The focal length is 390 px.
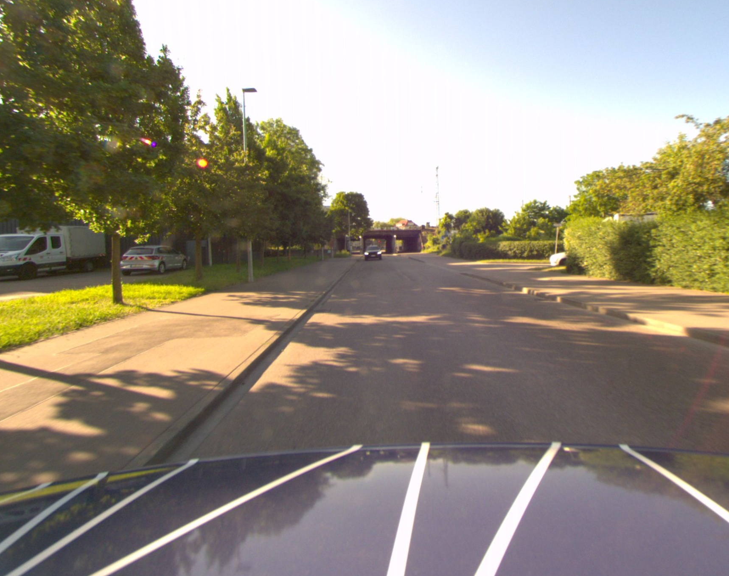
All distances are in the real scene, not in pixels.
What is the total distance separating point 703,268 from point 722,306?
2.57 meters

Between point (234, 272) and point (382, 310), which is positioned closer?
point (382, 310)

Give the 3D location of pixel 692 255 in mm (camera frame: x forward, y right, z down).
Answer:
(8975, 8785, -821)

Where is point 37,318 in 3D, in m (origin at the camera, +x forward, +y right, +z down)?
(9.81, -6.90, 0.58)

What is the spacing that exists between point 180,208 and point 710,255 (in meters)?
15.7

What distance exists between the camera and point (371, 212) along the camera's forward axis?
74200 mm

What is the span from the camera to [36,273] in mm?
20687

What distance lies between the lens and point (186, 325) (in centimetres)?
914

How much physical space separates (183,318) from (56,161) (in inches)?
202

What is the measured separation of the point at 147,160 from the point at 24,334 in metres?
4.23

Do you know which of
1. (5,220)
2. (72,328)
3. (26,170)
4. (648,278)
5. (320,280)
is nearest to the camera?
(26,170)

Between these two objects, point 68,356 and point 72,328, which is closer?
point 68,356

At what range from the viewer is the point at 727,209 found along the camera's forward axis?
798 centimetres

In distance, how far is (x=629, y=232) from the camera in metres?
11.3

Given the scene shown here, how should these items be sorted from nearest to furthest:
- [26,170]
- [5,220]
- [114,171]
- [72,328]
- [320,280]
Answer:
1. [26,170]
2. [5,220]
3. [114,171]
4. [72,328]
5. [320,280]

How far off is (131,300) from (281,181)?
539 inches

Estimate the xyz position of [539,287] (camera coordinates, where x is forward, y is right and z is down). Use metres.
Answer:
(11.68, 5.67, 0.00)

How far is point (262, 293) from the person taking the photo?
47.9 feet

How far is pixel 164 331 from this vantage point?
8.63 meters

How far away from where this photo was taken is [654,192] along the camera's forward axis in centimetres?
890

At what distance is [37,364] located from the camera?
670 centimetres

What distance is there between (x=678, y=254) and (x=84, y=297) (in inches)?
677

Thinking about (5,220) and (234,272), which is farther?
(234,272)
